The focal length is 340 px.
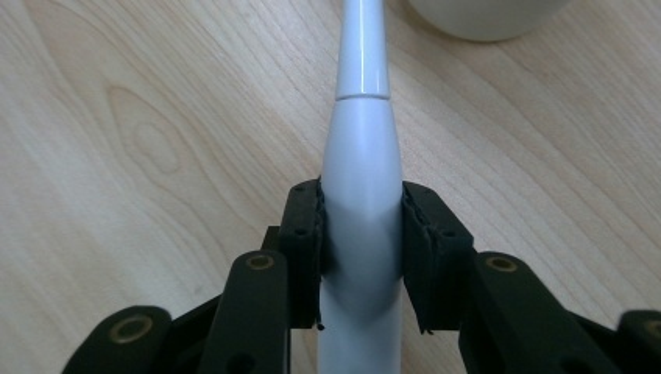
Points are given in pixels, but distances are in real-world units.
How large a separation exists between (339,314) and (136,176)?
101 mm

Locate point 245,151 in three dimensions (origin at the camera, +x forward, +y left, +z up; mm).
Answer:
(136, 34, 14)

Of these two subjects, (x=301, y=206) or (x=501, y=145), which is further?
(x=501, y=145)

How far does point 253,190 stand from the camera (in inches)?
5.35

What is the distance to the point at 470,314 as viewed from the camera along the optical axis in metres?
0.07

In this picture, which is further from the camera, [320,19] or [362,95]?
[320,19]

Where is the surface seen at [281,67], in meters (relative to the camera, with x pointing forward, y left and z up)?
(0.136, 0.019, 0.048)

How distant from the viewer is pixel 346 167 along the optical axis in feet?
0.30

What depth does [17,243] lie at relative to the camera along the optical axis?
0.459 feet

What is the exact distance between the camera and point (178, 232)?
13.7 cm

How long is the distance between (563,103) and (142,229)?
17.5 cm

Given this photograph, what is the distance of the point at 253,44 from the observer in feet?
0.45

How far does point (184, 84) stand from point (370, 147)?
0.09m

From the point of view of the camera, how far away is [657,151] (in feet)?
0.42

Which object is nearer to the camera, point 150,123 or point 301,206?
point 301,206

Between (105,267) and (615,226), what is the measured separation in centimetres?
20.3

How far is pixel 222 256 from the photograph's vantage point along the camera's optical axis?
136 millimetres
